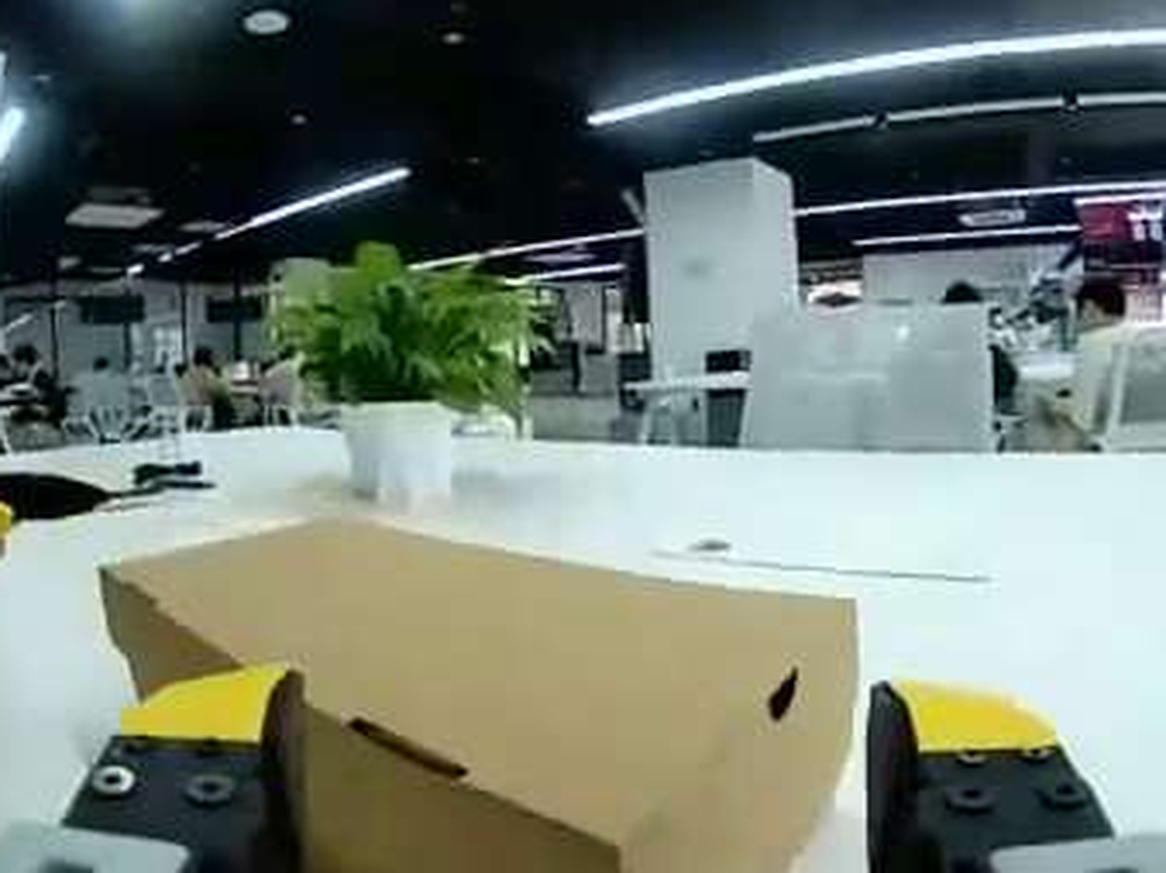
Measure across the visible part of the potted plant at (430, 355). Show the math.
Physical size ≈ 28.0 cm
Endpoints: (335, 404), (528, 306)
Size in pixels = sqrt((528 - 335)^2 + (404 - 306)^2) = 216 px
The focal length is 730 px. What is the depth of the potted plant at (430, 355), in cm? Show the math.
Distance = focal length * physical size / size in pixels = 730 * 28.0 / 216 = 94.6 cm
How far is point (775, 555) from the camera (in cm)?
59.3
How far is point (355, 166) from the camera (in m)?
4.991
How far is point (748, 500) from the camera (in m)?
0.825
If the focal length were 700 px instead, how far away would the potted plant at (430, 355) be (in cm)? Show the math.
Distance = focal length * physical size / size in pixels = 700 * 28.0 / 216 = 90.7 cm
